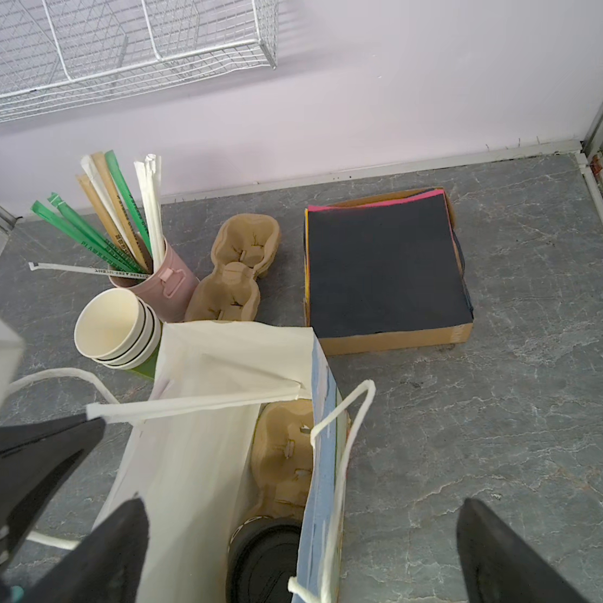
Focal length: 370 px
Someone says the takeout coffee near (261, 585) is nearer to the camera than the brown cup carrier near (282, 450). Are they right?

yes

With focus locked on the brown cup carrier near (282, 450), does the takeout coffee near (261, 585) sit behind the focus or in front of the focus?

in front of the focus

